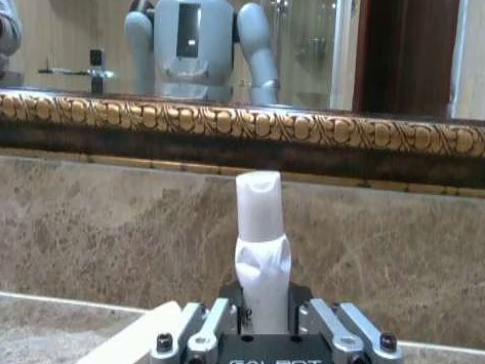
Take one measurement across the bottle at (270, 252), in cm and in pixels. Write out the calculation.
Real span: about 3.5 cm
Edge pixels: (235, 252), (290, 252)
Apparent span = 290 - 235 = 55 px
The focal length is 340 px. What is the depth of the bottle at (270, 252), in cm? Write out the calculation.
Depth = focal length * real span / apparent span = 340 * 3.5 / 55 = 21.6 cm
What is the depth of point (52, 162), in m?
0.369
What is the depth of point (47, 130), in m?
0.361
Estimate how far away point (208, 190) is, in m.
0.357
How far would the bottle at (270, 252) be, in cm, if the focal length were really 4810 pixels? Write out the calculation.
Depth = focal length * real span / apparent span = 4810 * 3.5 / 55 = 306.1 cm
